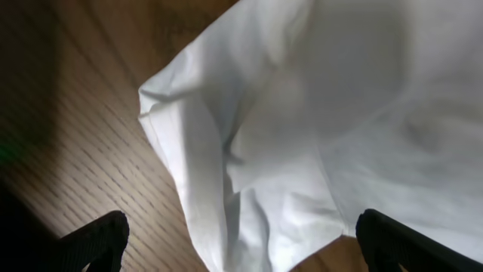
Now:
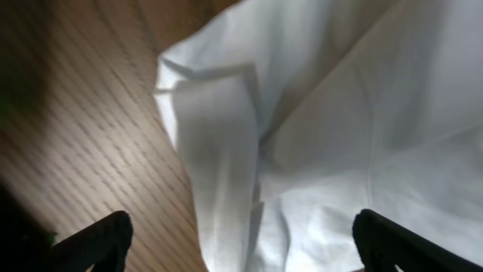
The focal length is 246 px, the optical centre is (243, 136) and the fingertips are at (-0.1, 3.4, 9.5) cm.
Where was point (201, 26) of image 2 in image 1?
[168, 62]
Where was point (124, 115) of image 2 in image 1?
[118, 138]
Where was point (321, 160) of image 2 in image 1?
[278, 152]
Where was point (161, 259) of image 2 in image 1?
[161, 256]
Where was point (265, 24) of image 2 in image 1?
[214, 52]
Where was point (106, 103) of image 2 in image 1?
[103, 131]
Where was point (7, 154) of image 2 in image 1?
[30, 182]
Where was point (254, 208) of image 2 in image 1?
[230, 200]
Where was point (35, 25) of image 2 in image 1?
[44, 80]
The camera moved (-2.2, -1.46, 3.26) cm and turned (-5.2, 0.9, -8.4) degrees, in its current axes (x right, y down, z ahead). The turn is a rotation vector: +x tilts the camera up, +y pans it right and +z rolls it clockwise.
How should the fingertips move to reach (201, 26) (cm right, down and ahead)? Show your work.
Same point in image 1: (168, 62)
Lens distortion: small
Without the rotation = (168, 62) rotated by (5.2, -0.9, 8.4) degrees = (175, 26)
Disparity in x = 175 − 201 = -26 px
Pixels from centre = 175 − 243 = -68 px
Depth = (focal length × move right − pixels from centre × move ahead) ÷ disparity = (246 × (-2.2) − (-68) × 3.26) ÷ (-26) = (-541.2 − (-221.68)) ÷ (-26) = -319.52 ÷ (-26) = 12.3 cm
Right of the camera = (x − centre x) × depth ÷ focal length = (201 − 243) × 12.3 ÷ 246 = -2.1 cm
Down from the camera = (y − centre y) × depth ÷ focal length = (26 − 136) × 12.3 ÷ 246 = -5.5 cm
From the fingertips = (right, down, depth) − fingertips = (-2.1, -5.5, 12.3) − (-0.1, 3.4, 9.5) = (-2.0, -8.9, 2.8) cm
Would the fingertips close on that exact spot? no
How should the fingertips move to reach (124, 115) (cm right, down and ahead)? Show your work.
Same point in image 1: (118, 138)
Lens distortion: small
Without the rotation = (118, 138) rotated by (5.2, -0.9, 8.4) degrees = (115, 97)
Disparity in y = 97 − 115 = -18 px
Pixels from centre = 97 − 136 = -39 px
Depth = (focal length × move down − pixels from centre × move ahead) ÷ disparity = (246 × (-1.46) − (-39) × 3.26) ÷ (-18) = (-359.16 − (-127.14)) ÷ (-18) = -232.02 ÷ (-18) = 12.9 cm
Right of the camera = (x − centre x) × depth ÷ focal length = (124 − 243) × 12.9 ÷ 246 = -6.2 cm
Down from the camera = (y − centre y) × depth ÷ focal length = (115 − 136) × 12.9 ÷ 246 = -1.1 cm
From the fingertips = (right, down, depth) − fingertips = (-6.2, -1.1, 12.9) − (-0.1, 3.4, 9.5) = (-6.1, -4.5, 3.4) cm
Would the fingertips close on that exact spot? no
